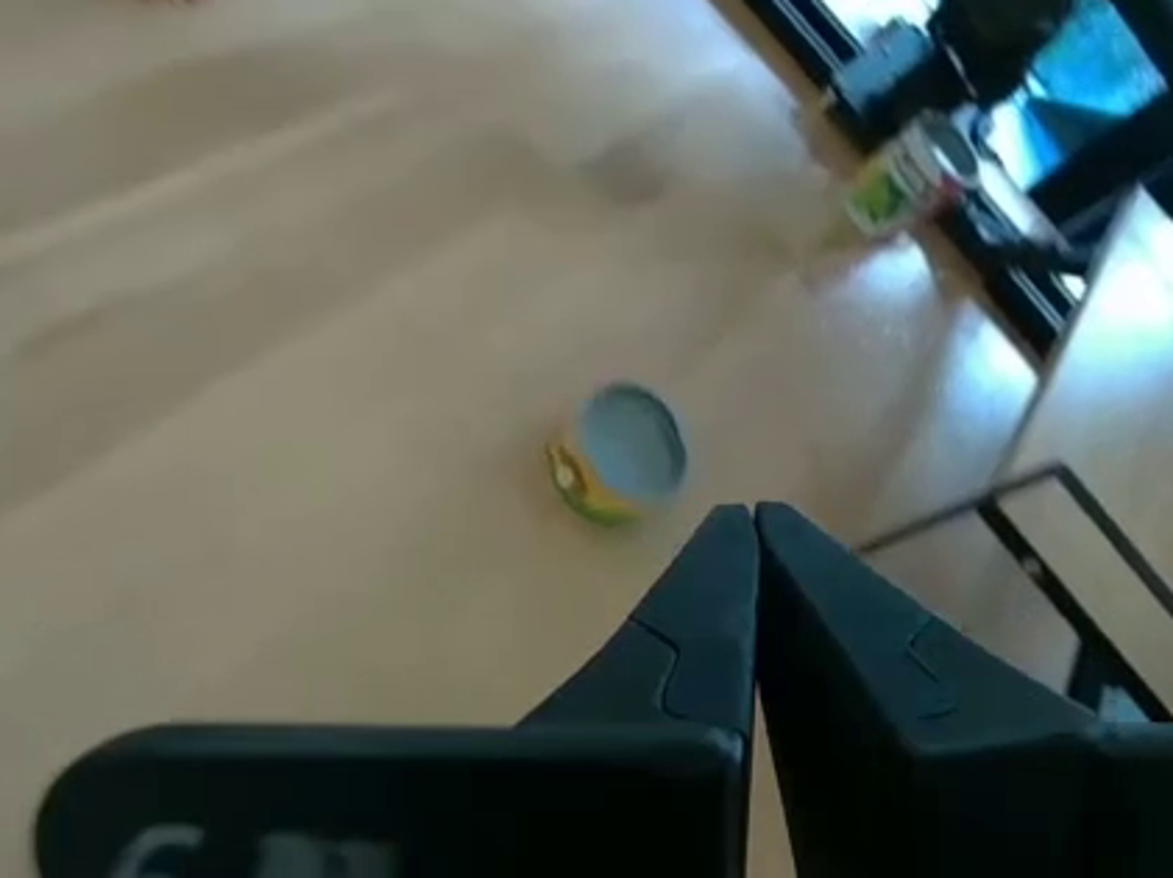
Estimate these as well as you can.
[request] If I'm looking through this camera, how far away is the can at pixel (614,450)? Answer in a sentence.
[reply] From where the picture was taken, the can at pixel (614,450) is about 44.0 cm away.
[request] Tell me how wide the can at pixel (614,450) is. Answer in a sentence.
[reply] The true width of the can at pixel (614,450) is 7.2 cm.
